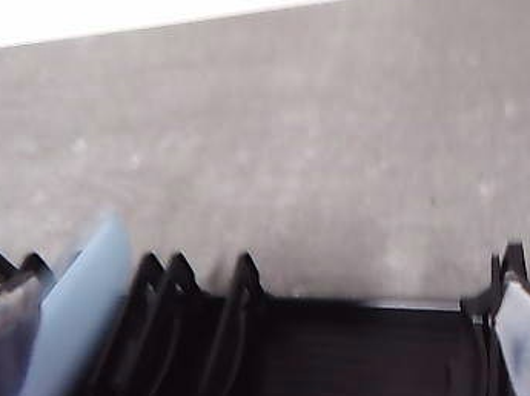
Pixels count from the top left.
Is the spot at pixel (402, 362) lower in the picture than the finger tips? yes
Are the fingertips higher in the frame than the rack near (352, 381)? yes
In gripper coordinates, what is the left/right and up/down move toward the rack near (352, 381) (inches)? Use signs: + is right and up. [2.1, -8.7]
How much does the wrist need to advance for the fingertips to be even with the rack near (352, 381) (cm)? 24.6
